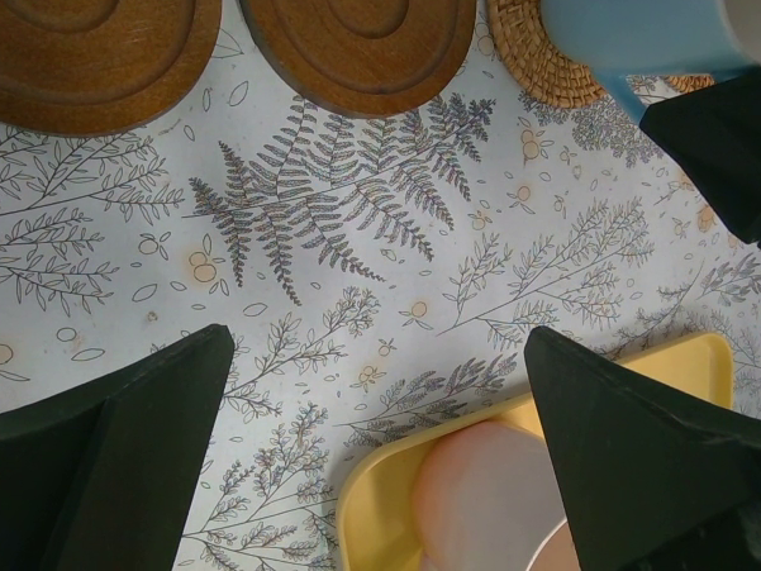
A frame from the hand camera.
Give the distance from the end effector fingertips to the light blue cup at pixel (623, 19). Answer in metres. Leave out the unit.
0.171
